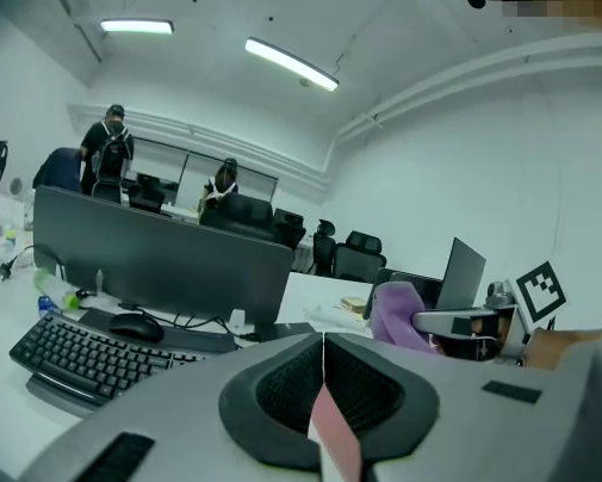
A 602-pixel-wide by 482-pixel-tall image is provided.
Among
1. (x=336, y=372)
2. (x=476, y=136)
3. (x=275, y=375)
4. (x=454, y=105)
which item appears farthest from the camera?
(x=454, y=105)

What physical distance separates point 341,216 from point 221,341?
2836 millimetres

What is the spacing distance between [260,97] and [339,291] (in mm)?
3350

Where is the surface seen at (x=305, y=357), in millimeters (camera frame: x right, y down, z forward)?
(1, 61, 85)

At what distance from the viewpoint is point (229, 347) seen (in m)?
0.355

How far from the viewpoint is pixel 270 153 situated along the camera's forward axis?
2810mm

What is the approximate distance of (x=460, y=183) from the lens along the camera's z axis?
1.245 meters

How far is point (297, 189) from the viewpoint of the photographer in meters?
3.582

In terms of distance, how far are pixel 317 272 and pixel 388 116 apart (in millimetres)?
2296

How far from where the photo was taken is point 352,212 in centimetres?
274.1

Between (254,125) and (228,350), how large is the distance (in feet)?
10.781

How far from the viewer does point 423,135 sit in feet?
5.615

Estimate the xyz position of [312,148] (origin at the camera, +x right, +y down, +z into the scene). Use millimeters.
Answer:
(192, -1691, 3083)

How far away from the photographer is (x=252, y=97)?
2604 millimetres

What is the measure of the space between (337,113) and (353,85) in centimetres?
73.7

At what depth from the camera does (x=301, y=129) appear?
295.7 centimetres

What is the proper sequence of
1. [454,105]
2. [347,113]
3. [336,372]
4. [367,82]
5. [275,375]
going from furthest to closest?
1. [347,113]
2. [367,82]
3. [454,105]
4. [336,372]
5. [275,375]

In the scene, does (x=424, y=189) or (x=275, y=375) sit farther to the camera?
(x=424, y=189)

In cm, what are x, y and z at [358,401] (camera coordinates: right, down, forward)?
(2.6, 8.0, 6.8)

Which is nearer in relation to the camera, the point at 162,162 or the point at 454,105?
the point at 454,105

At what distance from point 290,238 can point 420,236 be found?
1826 mm

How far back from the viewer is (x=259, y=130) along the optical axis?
2.772 metres

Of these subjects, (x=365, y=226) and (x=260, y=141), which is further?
(x=260, y=141)
